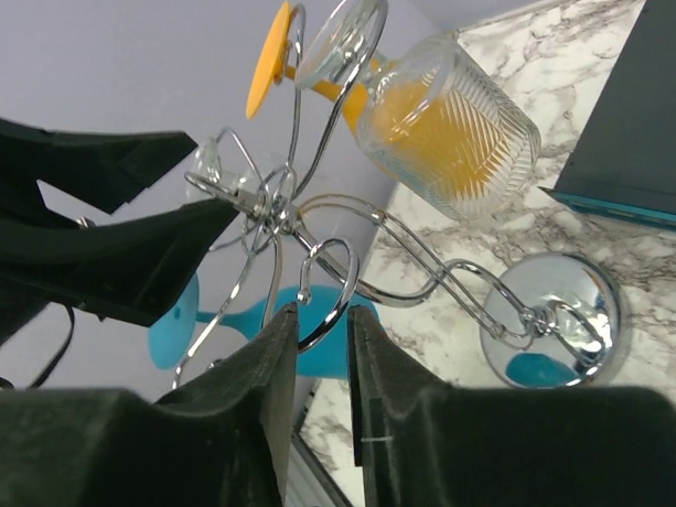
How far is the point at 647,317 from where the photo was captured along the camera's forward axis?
357 mm

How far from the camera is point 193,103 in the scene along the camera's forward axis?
0.584 metres

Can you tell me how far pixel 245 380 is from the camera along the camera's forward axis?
3.39 inches

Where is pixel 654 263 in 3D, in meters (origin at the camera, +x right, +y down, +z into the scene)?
(0.275, 0.009, 0.365)

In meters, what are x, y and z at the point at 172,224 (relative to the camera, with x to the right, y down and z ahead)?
(-0.089, -0.016, 0.234)

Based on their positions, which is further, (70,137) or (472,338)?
(472,338)

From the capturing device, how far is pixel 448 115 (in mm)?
192

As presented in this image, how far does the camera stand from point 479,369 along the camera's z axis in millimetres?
474

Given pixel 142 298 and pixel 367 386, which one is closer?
pixel 367 386

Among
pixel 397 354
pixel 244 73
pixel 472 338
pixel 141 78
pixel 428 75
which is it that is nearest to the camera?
pixel 397 354

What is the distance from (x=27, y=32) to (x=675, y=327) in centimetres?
70.8

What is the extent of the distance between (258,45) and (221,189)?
0.441 meters

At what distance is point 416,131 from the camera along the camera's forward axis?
0.635 ft

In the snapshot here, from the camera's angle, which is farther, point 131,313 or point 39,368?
point 39,368

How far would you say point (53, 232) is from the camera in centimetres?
19.9

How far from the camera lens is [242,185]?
0.843 feet

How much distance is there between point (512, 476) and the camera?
0.097 feet

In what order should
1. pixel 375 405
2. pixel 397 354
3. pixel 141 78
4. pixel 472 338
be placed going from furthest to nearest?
1. pixel 141 78
2. pixel 472 338
3. pixel 397 354
4. pixel 375 405

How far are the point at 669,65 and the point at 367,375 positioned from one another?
434mm

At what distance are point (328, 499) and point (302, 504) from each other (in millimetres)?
67

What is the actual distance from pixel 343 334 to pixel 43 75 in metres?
0.465

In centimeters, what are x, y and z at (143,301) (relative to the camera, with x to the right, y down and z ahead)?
(-11.0, 2.7, 24.6)

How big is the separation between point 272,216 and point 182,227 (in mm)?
50
